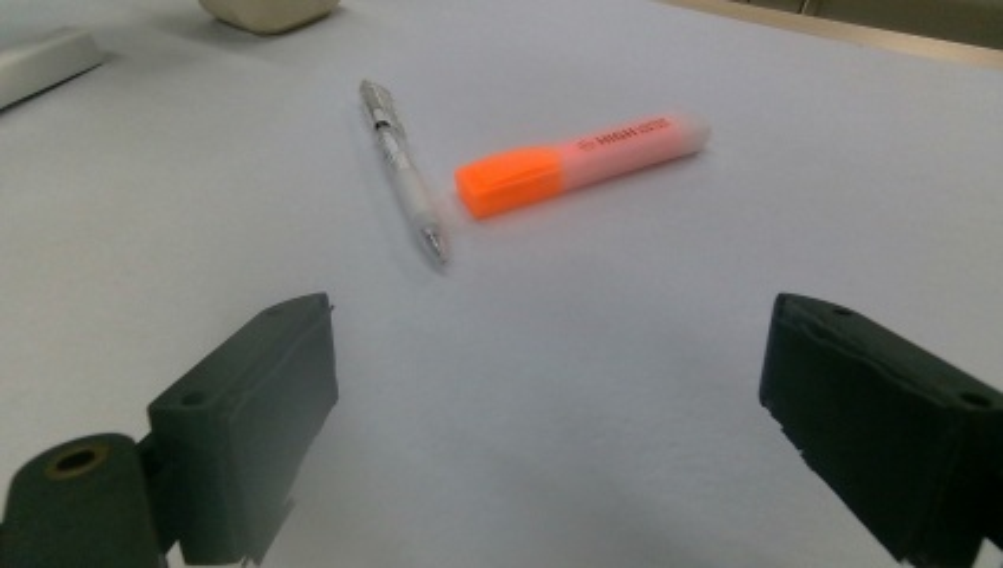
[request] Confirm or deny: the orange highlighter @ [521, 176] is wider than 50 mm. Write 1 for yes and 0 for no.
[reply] 0
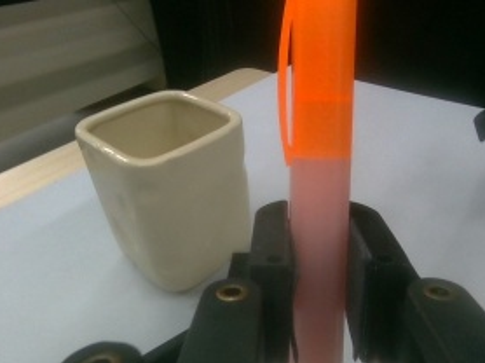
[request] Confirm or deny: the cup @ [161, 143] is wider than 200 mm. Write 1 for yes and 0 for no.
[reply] 0
